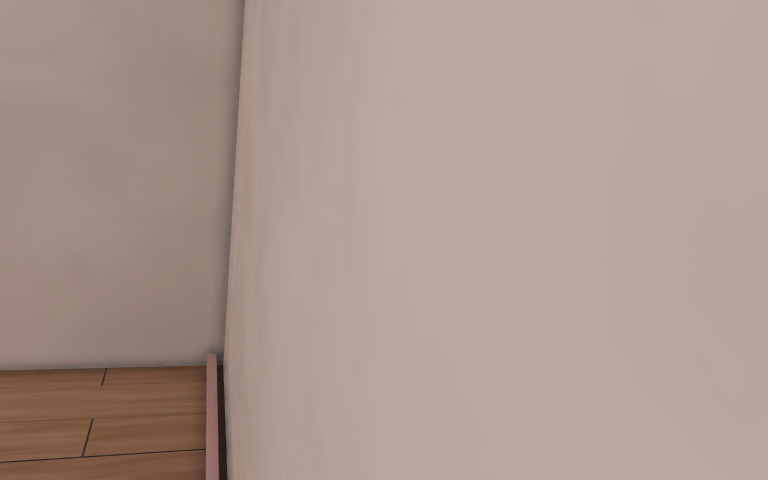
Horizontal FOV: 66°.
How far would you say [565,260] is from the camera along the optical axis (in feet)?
0.427

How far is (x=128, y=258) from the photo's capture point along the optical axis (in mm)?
1484

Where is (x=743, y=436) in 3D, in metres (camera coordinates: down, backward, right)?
(0.029, -0.086, 0.052)

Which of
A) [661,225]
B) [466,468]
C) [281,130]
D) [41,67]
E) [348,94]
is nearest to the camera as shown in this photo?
[661,225]

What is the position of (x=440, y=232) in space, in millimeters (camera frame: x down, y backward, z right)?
(-3, -198, 19)

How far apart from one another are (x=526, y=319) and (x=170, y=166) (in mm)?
1409

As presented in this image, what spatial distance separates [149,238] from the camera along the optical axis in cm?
147.9

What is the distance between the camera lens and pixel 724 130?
0.092 metres

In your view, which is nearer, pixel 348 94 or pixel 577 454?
pixel 577 454

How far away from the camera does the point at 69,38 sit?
127.2cm

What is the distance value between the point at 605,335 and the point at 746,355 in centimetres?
3.1

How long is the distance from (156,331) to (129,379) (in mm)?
138

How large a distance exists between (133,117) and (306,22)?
1.023 m

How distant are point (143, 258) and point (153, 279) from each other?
0.207 ft

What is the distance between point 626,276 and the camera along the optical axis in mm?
111

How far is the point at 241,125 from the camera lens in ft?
4.197

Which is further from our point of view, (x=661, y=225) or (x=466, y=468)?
(x=466, y=468)

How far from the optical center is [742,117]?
8.9 cm

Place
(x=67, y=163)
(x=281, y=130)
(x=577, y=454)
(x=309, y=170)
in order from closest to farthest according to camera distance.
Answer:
(x=577, y=454) < (x=309, y=170) < (x=281, y=130) < (x=67, y=163)

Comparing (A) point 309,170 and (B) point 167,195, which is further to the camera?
(B) point 167,195

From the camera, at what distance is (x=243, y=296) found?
1034 mm

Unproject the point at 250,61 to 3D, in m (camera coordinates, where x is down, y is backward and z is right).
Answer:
(-0.329, -1.091, -0.246)

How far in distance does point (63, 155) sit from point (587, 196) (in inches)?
57.78
